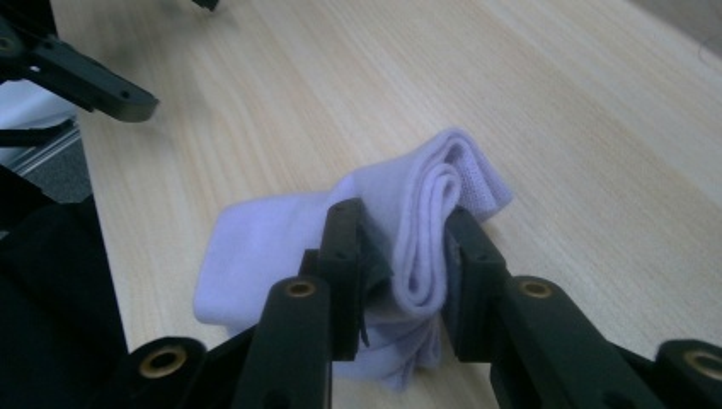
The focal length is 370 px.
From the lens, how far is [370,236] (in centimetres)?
8.7

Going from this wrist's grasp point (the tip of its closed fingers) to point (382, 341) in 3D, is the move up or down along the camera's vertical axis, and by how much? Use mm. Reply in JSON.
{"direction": "down", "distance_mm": 26}

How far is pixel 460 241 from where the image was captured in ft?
0.251

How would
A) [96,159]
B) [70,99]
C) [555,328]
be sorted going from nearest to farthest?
[555,328] → [70,99] → [96,159]

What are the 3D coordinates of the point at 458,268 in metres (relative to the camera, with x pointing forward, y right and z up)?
(0.073, 0.019, -0.013)

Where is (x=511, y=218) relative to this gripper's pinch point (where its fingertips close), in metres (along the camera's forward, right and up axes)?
(0.010, 0.041, 0.002)

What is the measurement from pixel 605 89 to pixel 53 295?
31.1 centimetres

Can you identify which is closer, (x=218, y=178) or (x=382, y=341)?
(x=382, y=341)

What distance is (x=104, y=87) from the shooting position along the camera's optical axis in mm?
139

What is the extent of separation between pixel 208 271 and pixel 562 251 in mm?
104

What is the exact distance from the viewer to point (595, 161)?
12.2 cm

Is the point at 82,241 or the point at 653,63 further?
the point at 82,241

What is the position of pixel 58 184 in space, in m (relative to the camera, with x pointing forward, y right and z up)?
(1.027, -0.843, 0.054)

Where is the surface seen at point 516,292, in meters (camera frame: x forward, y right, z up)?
(0.065, 0.028, -0.016)

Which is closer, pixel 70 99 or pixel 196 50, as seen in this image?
pixel 70 99

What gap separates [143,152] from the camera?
17.0 centimetres

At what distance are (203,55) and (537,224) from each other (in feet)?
0.561

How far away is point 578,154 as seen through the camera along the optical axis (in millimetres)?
124

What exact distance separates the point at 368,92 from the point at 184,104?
0.090 metres

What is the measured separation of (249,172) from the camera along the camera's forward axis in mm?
153

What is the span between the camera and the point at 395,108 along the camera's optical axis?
14.8 centimetres

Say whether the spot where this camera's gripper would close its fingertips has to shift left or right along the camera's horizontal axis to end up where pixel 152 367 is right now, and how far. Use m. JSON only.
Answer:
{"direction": "left", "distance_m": 0.040}

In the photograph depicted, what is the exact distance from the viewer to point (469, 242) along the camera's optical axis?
0.076 metres

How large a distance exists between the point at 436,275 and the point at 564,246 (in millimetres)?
59

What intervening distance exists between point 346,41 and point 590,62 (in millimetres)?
98

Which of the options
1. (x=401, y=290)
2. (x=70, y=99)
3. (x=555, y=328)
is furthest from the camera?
(x=70, y=99)

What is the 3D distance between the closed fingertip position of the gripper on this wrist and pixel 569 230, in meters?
0.058
